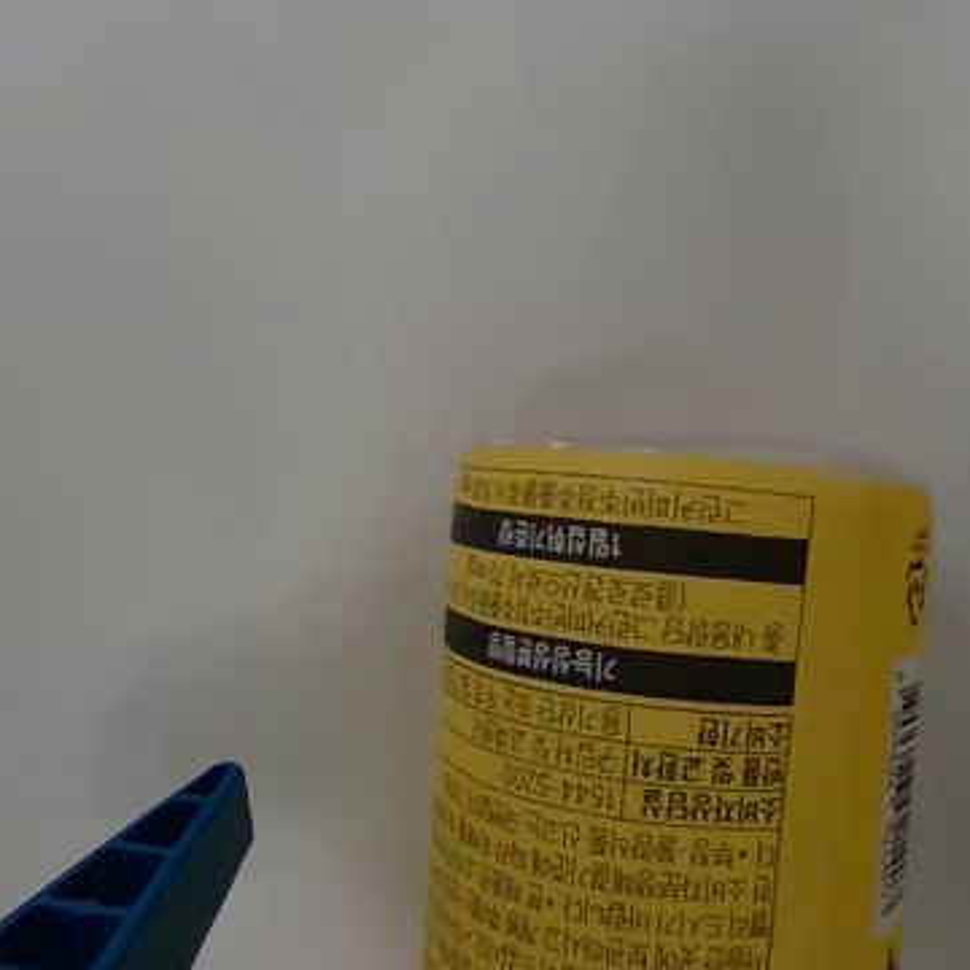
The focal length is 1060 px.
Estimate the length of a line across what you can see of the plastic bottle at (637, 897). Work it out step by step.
True size ≈ 5.8 cm
Opposite edges: (429, 883), (902, 915)
Apparent size = √((902 - 429)² + (915 - 883)²) = 474 px
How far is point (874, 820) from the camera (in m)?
0.122
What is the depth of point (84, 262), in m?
0.165
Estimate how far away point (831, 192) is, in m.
0.182
